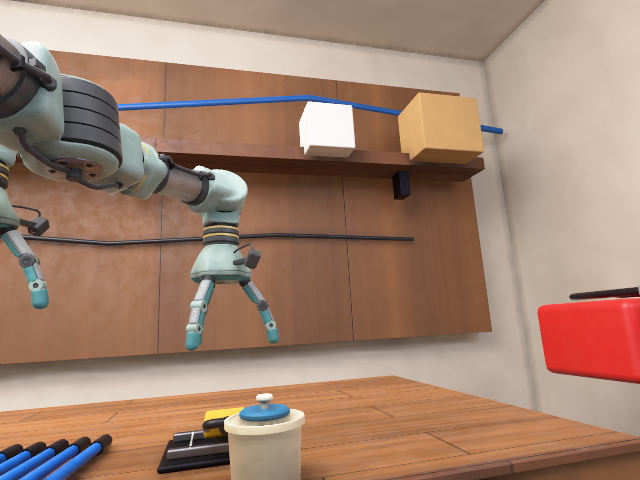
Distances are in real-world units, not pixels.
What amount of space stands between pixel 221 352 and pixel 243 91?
1.260 metres

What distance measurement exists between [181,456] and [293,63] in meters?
2.129

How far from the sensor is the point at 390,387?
110.0 centimetres

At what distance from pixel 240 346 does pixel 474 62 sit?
7.355 ft

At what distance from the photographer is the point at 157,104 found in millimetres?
1864

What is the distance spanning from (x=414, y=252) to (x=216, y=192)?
1.563 meters

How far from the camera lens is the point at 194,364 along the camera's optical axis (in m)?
1.796

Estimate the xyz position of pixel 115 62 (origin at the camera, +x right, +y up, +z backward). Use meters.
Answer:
(-0.947, 0.822, -1.870)

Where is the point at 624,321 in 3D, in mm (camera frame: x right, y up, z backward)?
(729, -195, -966)

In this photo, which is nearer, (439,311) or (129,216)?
(129,216)

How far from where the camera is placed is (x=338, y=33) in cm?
227.4

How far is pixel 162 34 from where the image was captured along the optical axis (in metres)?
2.091

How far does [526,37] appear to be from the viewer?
2240mm

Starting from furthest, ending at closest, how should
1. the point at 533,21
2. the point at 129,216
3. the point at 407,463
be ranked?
the point at 533,21, the point at 129,216, the point at 407,463

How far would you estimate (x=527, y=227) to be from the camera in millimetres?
2232

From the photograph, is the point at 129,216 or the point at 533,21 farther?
the point at 533,21

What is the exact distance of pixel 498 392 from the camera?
2136 millimetres

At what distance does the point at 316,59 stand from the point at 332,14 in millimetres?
246

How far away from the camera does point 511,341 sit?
7.286 ft

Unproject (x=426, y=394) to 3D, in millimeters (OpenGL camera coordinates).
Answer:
(256, -371, -970)

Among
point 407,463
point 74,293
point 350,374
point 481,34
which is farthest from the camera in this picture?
point 481,34

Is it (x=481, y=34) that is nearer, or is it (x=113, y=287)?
(x=113, y=287)

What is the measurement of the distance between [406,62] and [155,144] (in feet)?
5.289
